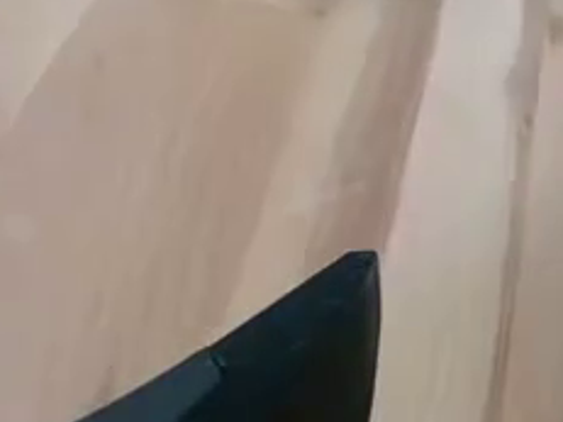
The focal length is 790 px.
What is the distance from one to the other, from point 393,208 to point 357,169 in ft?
0.069

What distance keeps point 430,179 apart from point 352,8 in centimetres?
9.3

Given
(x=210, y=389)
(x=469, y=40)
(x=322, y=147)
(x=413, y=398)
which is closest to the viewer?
(x=210, y=389)

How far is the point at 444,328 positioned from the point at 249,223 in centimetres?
7.5

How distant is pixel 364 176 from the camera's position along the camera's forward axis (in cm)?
29.0

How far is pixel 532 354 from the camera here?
0.252 m

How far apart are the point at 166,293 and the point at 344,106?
0.099m

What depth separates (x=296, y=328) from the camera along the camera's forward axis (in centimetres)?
8.3

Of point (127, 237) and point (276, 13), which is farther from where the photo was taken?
point (276, 13)

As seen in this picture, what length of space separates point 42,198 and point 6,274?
0.029 meters

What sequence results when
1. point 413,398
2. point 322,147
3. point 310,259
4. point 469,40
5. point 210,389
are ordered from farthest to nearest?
point 469,40, point 322,147, point 310,259, point 413,398, point 210,389

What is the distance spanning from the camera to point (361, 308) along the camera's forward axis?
0.092 metres

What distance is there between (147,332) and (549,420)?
0.417ft

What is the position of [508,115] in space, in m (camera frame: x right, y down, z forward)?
(0.091, -0.038, 0.306)

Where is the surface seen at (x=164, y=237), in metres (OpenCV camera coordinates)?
(-0.037, 0.008, 0.278)

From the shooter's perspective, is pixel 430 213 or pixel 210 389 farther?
pixel 430 213

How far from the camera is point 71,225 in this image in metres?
0.281

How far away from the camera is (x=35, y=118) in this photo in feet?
1.000

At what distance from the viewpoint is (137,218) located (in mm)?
282

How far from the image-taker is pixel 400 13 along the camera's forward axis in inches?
13.30

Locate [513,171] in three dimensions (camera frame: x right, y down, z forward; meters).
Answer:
(0.088, -0.014, 0.291)

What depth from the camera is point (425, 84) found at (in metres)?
0.315

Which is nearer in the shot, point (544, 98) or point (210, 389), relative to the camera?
point (210, 389)
